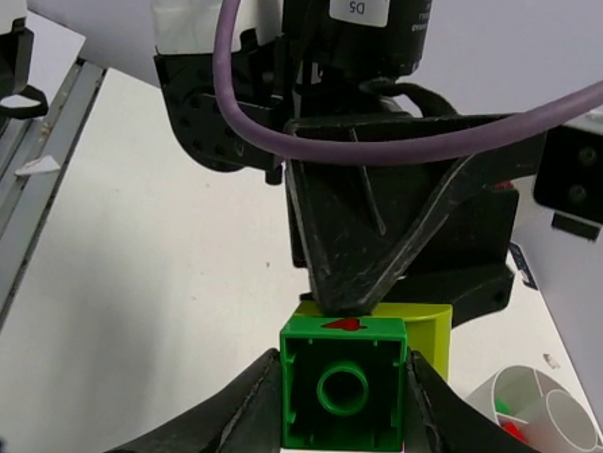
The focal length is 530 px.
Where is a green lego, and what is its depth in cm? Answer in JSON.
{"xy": [344, 364], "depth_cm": 13.1}
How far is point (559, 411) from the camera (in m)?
0.511
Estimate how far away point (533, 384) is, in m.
0.537
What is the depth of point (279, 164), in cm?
28.9
